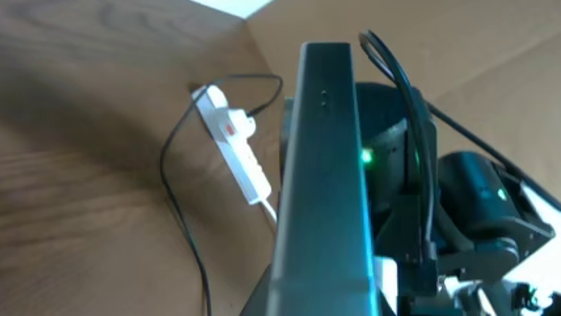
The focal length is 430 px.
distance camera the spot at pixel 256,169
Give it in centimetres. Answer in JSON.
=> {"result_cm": 72.2}
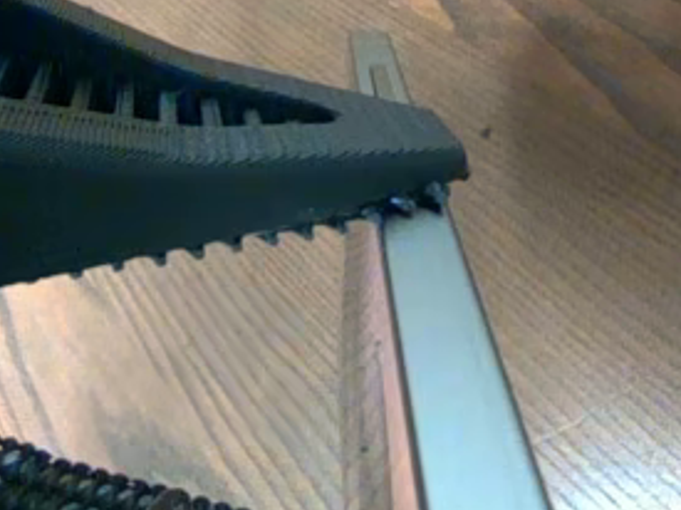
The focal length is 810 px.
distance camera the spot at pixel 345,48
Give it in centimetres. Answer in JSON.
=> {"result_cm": 31.2}
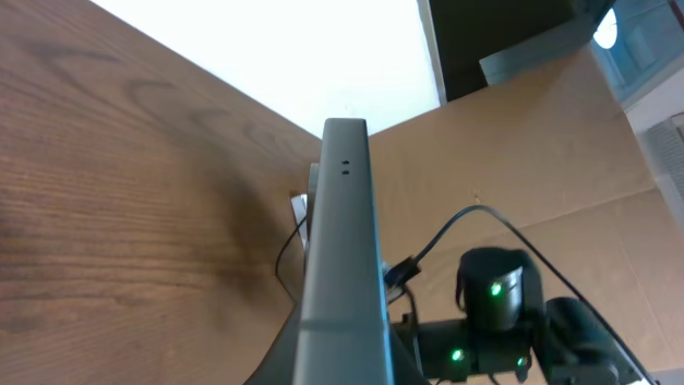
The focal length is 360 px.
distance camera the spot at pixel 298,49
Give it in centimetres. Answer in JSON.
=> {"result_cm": 63.5}
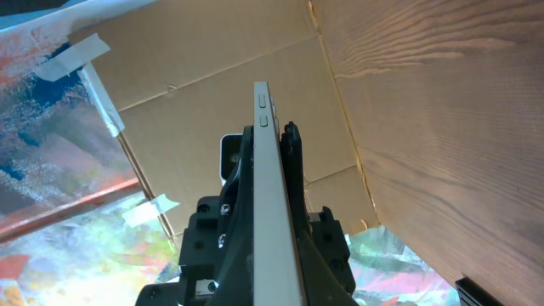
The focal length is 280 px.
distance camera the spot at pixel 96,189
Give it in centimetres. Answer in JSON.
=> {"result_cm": 76.5}
